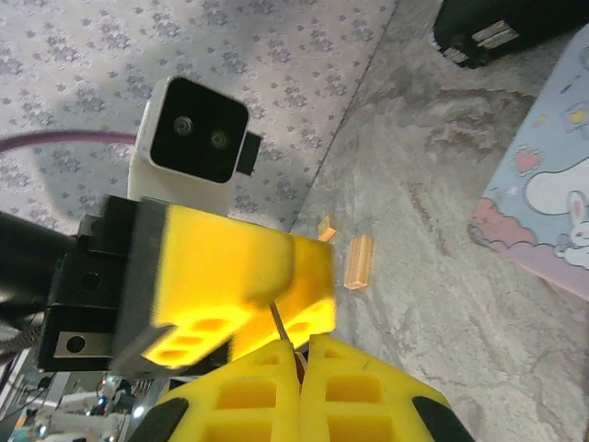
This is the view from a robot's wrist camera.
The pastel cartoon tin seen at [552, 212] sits 6.4 inches from the camera.
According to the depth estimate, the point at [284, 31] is 25.6 inches from the camera.
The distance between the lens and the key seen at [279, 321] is 4.0 inches.
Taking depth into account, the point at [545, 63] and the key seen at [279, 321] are 12.9 inches apart.
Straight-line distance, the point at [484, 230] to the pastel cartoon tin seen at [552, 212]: 1.4 inches.
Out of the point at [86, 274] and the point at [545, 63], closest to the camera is the point at [86, 274].
